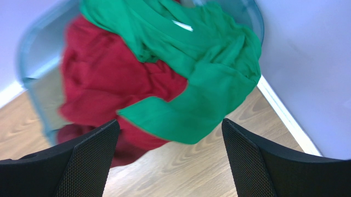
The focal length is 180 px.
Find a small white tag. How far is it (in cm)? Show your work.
Location: (182, 26)
Edges: (173, 22), (193, 29)
Size in the image = √((193 - 173)² + (29 - 22)²) = 21 px
Actual size ≈ 3.1 cm
Distance from the camera = focal length · actual size / size in the image = 180 · 3.1 / 21 = 26.6 cm
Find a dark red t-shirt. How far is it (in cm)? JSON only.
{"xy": [103, 82], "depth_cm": 24.7}
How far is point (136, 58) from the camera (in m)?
0.267
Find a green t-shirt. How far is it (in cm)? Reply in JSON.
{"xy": [198, 78], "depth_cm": 21.9}
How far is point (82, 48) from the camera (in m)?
0.261
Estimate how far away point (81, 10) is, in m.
0.272
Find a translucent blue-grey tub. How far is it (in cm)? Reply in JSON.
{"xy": [25, 57], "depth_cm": 29.0}
